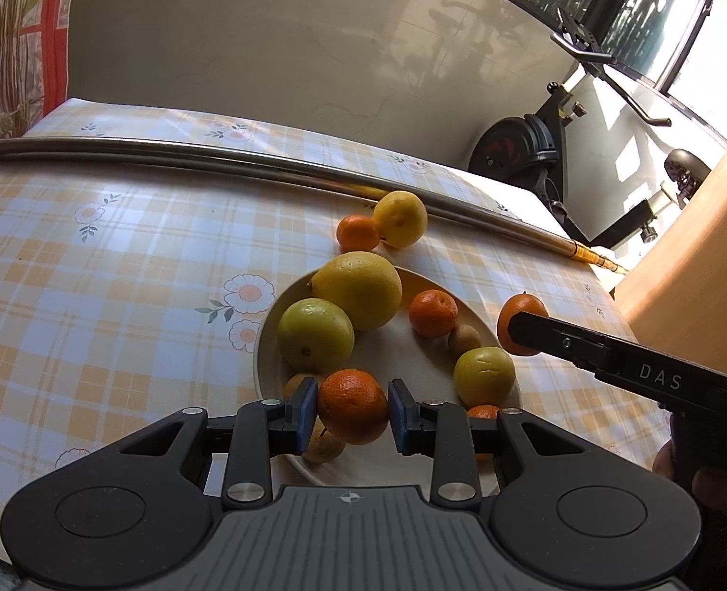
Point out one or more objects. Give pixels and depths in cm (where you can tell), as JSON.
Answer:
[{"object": "small tangerine", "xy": [358, 233], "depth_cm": 31.3}, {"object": "small orange", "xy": [353, 404], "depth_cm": 12.3}, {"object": "long metal pole", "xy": [214, 163], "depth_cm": 32.4}, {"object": "yellow lemon", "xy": [399, 219], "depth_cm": 32.3}, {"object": "wooden panel", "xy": [683, 285]}, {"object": "exercise bike", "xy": [525, 151], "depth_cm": 113.9}]

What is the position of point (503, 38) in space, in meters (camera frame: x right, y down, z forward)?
(0.616, -1.116, 1.167)

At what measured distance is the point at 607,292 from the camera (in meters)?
0.492

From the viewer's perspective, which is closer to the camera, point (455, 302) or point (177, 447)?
point (177, 447)

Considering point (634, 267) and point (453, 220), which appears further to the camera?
point (634, 267)

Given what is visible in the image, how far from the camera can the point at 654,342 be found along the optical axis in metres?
0.437

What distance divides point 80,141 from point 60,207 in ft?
0.308

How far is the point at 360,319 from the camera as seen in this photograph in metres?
0.232

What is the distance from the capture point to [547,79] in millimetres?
1299

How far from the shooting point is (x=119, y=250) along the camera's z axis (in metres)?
0.229

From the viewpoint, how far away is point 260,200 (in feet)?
1.092

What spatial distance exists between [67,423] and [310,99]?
58.84 inches

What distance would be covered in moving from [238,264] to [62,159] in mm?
255

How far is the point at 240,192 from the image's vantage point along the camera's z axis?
330mm

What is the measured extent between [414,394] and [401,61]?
145.9 centimetres

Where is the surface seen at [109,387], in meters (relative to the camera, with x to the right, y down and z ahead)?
(-0.147, 0.053, 0.165)

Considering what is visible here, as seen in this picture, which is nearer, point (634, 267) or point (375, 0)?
point (634, 267)

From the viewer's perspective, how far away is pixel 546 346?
17.2 centimetres
